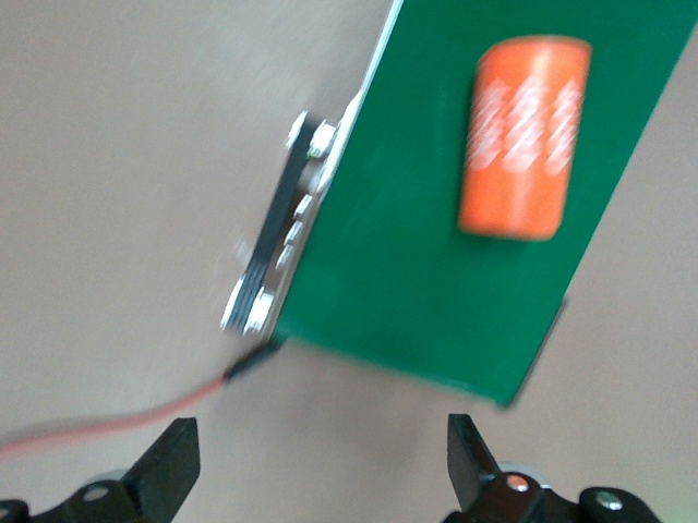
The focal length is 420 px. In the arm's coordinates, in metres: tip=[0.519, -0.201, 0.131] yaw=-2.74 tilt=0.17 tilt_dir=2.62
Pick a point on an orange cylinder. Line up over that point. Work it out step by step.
Orange cylinder: pixel (531, 76)
Spot straight below the gripper: (320, 348)
Error right in the picture ≈ 0.097 m
Error up in the picture ≈ 0.136 m
Picture right, in the arm's axes = (cos(yaw), sin(yaw)) = (cos(-2.74), sin(-2.74)) = (-0.920, -0.391)
Picture up, in the arm's axes = (-sin(yaw), cos(yaw)) = (0.391, -0.920)
Move = error right × picture right + error up × picture up = 0.097 × (-0.920, -0.391) + 0.136 × (0.391, -0.920) = (-0.036, -0.163) m
Target = tip + move = (0.519, -0.201) + (-0.036, -0.163) = (0.483, -0.364) m
Distance to move = √((-0.036)² + (-0.163)²) = 0.167 m
Lined up already (within 0.02 m)? 0.167 ≥ 0.02, so no
